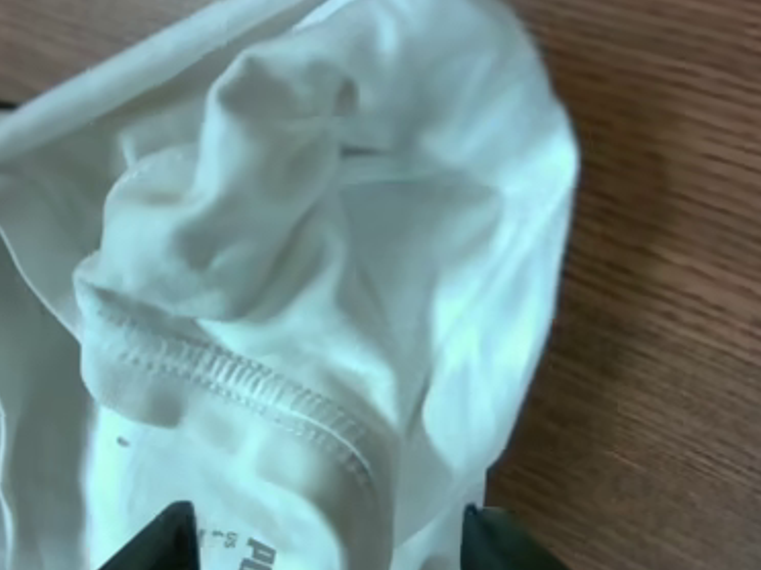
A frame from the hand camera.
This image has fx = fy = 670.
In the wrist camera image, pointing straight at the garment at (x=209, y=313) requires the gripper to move up.
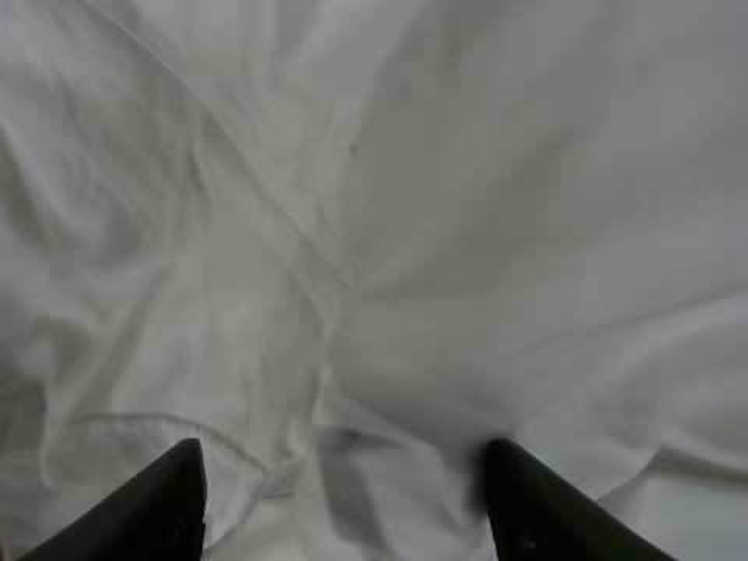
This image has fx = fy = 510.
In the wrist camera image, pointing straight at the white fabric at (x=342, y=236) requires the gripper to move up.
